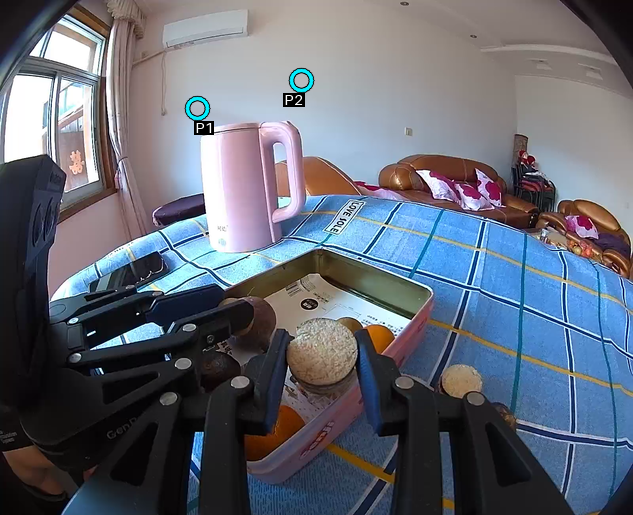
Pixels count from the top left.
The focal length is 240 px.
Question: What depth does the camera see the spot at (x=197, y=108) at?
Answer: I'd estimate 64.0 in.

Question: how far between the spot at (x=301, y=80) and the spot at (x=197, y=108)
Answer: Roughly 39.6 in in a straight line.

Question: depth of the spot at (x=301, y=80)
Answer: The camera is 69.6 in from the spot at (x=301, y=80).

